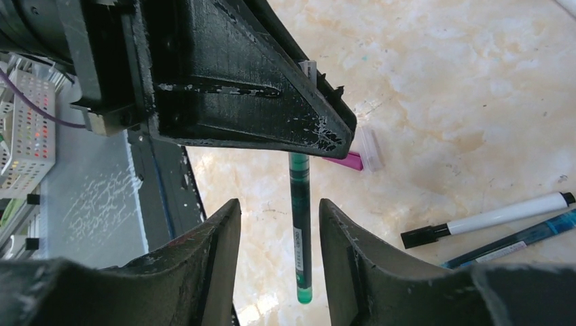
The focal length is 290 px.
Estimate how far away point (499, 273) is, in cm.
3.4
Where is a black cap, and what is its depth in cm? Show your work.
Location: (422, 236)
Endpoints: (403, 241), (448, 229)
Span in pixels = sqrt((448 - 403)^2 + (241 - 229)^2) = 47 px
Actual span ≈ 3.2 cm
Distance = focal length * actual span / span in pixels = 290 * 3.2 / 47 = 19.7 cm
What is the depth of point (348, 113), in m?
0.13
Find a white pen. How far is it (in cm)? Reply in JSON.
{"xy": [555, 202], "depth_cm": 17.8}
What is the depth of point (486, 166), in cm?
20.9
